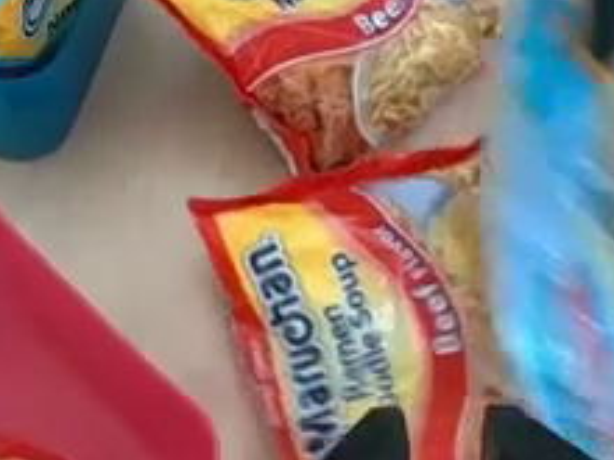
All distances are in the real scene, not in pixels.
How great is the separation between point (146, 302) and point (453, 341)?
0.12 m

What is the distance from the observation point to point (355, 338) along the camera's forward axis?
0.31 meters

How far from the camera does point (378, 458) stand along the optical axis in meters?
0.09

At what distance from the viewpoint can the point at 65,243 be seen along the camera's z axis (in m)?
0.35

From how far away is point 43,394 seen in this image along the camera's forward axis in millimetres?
320

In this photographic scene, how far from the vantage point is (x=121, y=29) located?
400 millimetres

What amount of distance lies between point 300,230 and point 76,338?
0.279 feet

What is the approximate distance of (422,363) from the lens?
1.008ft

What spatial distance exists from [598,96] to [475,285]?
9.1cm

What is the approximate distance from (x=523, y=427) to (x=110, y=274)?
0.891 feet

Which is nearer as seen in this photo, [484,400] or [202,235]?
[484,400]

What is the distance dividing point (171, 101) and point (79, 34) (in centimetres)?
6.1

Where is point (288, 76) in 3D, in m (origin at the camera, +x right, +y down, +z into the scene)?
(-0.006, -0.057, 0.347)

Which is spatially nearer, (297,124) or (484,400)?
(484,400)

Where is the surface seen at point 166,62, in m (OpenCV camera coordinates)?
(-0.060, -0.071, 0.396)

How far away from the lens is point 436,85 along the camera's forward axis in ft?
1.24

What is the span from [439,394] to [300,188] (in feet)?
0.30

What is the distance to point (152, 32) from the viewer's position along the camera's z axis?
15.80 inches

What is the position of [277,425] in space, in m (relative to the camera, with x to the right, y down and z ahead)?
(-0.010, 0.069, 0.315)

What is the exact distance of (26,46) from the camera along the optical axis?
30.7 cm
